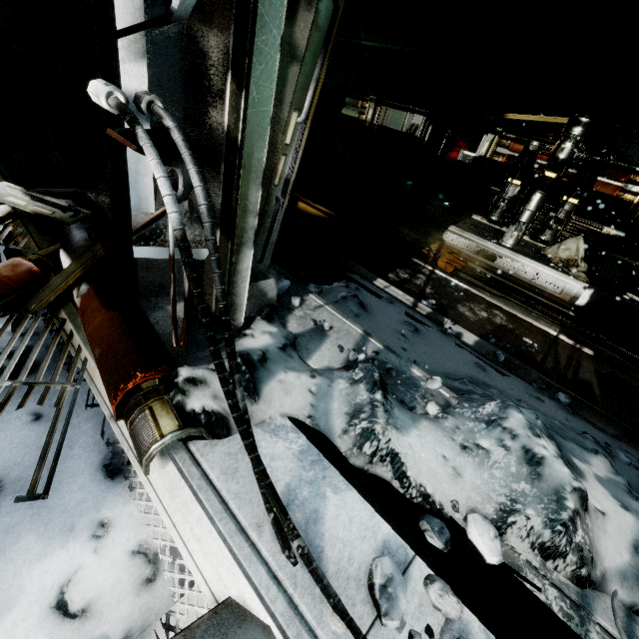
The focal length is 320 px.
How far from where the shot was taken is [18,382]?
5.43ft

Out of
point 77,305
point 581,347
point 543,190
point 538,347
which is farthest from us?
point 543,190

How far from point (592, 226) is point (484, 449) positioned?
789 centimetres

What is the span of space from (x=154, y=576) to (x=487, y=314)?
4.92 meters

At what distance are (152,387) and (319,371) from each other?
104cm

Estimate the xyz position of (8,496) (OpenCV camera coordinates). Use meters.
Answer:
(-1.37, 0.78, 1.41)

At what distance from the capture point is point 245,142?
1.65m

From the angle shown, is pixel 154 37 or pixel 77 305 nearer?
pixel 154 37

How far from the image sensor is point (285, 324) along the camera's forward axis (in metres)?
2.60

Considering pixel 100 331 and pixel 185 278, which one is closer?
pixel 185 278

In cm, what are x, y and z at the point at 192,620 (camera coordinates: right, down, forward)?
(-52, 122, 130)

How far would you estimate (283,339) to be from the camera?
2.35 metres

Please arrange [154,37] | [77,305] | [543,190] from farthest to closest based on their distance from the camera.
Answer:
1. [543,190]
2. [77,305]
3. [154,37]

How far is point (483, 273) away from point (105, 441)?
262 inches

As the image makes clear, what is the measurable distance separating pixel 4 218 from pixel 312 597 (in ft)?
12.7

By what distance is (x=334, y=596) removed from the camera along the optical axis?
1220 mm

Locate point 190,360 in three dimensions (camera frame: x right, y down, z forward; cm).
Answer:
(-79, 25, 195)

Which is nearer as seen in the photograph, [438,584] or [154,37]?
[438,584]

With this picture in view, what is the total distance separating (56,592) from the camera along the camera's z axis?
1.23m

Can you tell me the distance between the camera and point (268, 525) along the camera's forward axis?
1.38 m

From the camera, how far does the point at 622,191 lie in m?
6.64

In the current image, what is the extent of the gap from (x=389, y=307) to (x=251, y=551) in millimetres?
3311

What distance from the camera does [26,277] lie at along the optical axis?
7.60ft
